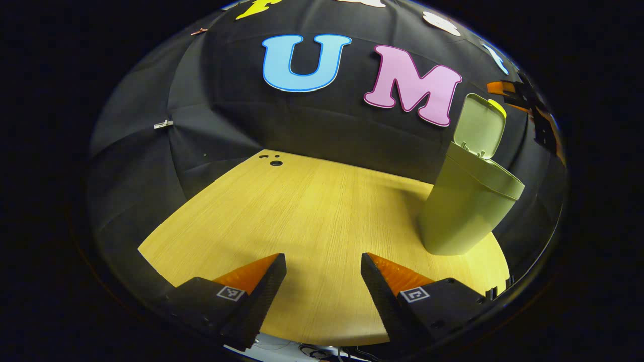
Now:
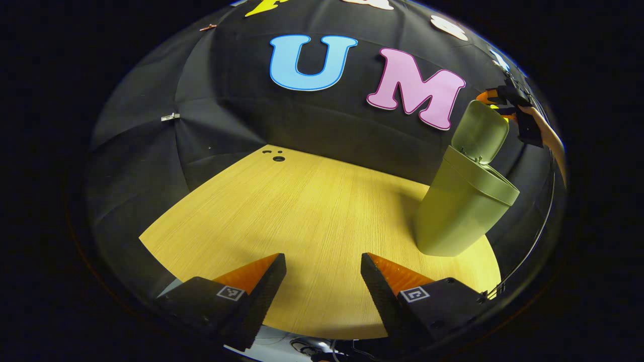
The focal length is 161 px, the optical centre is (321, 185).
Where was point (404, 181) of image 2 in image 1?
[407, 180]
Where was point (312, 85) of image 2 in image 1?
[307, 85]
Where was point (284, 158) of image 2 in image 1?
[281, 162]
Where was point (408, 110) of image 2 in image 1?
[407, 108]
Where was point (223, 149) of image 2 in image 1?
[219, 156]
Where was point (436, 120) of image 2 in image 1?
[435, 116]
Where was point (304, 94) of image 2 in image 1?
[299, 95]
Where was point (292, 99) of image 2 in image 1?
[287, 101]
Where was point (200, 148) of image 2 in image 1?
[196, 154]
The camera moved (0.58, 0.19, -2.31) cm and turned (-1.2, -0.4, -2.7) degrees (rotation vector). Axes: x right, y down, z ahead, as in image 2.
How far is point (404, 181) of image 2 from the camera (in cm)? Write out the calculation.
In image 1: (407, 180)
Lens distortion: too large to triangulate
Depth by eye ≈ 73.5 cm
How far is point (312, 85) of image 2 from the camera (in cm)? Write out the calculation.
In image 1: (307, 85)
Lens distortion: too large to triangulate
Depth by eye ≈ 49.3 cm
